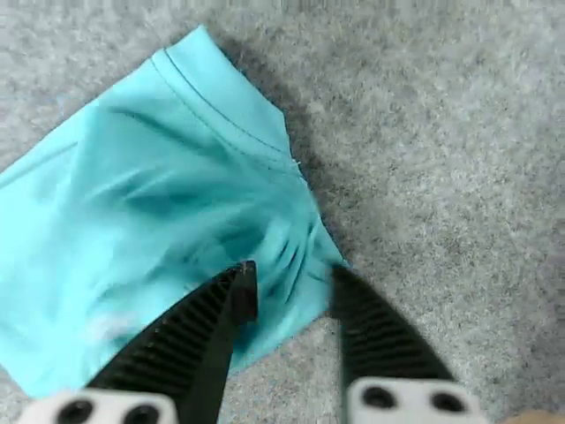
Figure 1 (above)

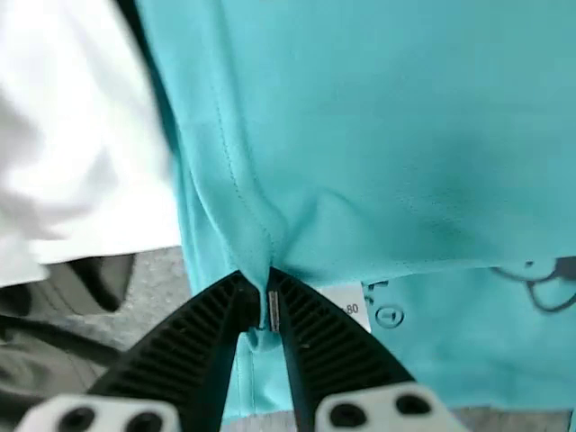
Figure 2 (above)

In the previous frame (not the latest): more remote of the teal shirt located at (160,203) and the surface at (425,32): surface at (425,32)
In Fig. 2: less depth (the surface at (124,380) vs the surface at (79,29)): surface at (124,380)
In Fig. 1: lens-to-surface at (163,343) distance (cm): 9
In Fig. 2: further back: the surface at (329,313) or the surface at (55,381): surface at (55,381)
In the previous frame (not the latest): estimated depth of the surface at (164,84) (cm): 15
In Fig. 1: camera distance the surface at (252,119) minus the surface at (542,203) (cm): -3
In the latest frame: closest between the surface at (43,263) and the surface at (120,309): surface at (43,263)
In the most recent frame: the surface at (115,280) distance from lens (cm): 15
